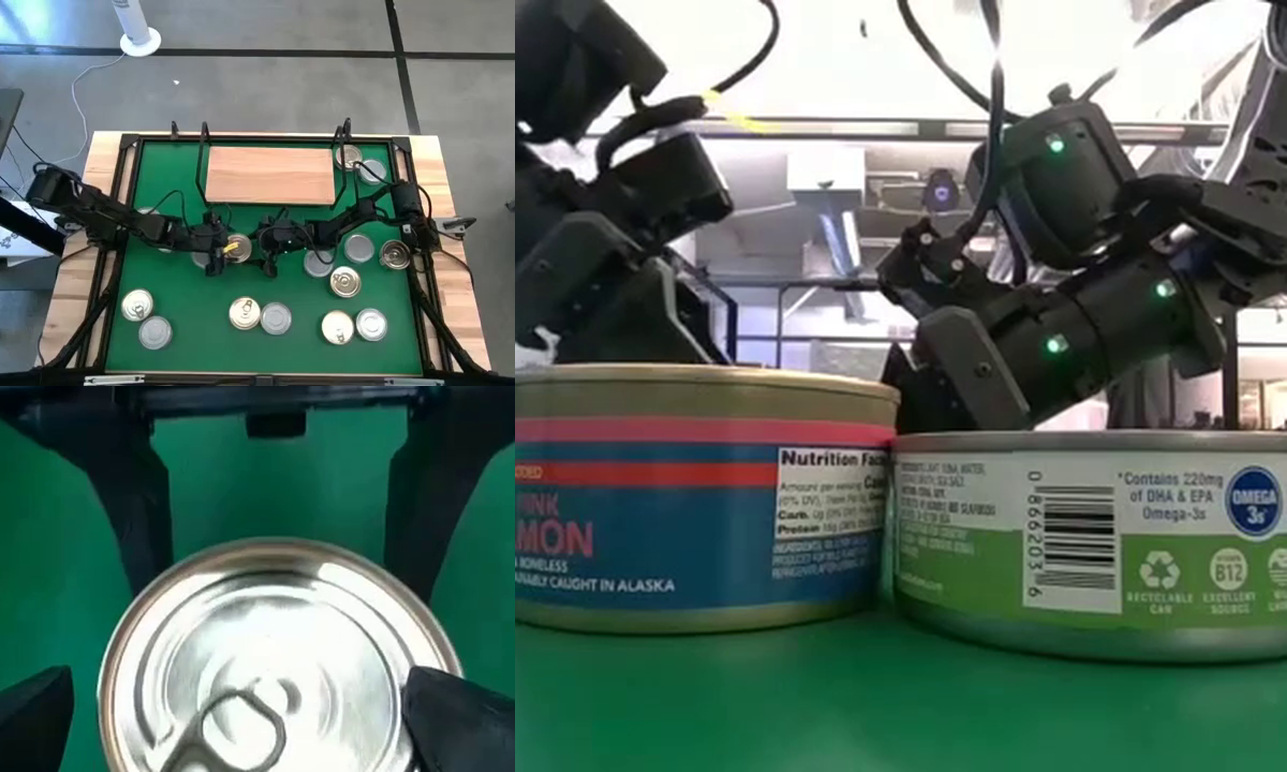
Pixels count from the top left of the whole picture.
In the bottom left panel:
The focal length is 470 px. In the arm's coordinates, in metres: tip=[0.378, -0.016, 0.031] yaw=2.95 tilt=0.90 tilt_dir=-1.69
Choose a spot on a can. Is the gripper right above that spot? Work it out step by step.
Can: pixel (276, 707)
Going straight down, the gripper lands at: (247, 695)
Error right in the picture: about 0.007 m
Error up in the picture: about -0.003 m
Picture right, in the arm's axes = (cos(yaw), sin(yaw)) = (cos(2.95), sin(2.95)) = (-0.982, 0.190)
Picture up, in the arm's axes = (-sin(yaw), cos(yaw)) = (-0.190, -0.982)
Move = error right * picture right + error up * picture up = 0.007 * (-0.982, 0.190) + (-0.003) * (-0.190, -0.982) = (-0.006, 0.004) m
Target = tip + move = (0.378, -0.016) + (-0.006, 0.004) = (0.372, -0.012) m
Length of the move = sqrt((-0.006)^2 + 0.004^2) = 0.007 m
Lined up (within 0.02 m)? 0.007 < 0.02, so yes
